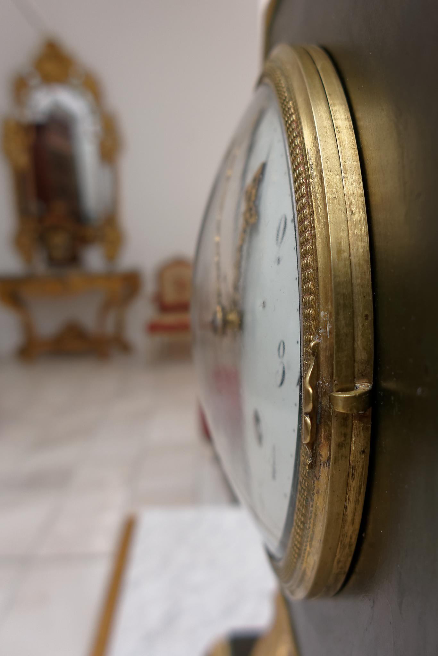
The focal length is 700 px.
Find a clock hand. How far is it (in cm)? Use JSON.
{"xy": [247, 222], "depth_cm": 22.3}
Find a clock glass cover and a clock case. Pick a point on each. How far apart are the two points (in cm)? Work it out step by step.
Clock glass cover: pixel (252, 319), depth ~ 21.3 cm
Clock case: pixel (327, 320), depth ~ 16.9 cm
Difference across the image ~ 1.6 cm
Depth difference = 21.3 - 16.9 = 4.4 cm
Distance = sqrt(difference across the image**2 + depth difference**2) = sqrt(1.6**2 + 4.4**2) = 4.7 cm
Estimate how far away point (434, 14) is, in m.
0.143
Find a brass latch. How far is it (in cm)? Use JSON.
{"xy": [310, 405], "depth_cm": 17.0}
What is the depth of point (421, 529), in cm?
15.2
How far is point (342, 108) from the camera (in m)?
0.177
